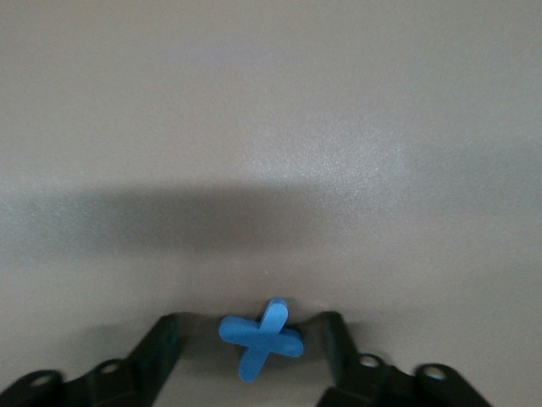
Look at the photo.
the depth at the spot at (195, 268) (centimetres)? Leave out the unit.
14.2
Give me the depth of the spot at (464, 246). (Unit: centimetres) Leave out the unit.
14.3
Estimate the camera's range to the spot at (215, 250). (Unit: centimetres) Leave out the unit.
14.2
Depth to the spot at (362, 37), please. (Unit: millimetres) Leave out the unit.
139
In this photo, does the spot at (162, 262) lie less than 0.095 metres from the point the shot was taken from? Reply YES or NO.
NO
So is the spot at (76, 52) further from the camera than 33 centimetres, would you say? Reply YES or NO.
NO
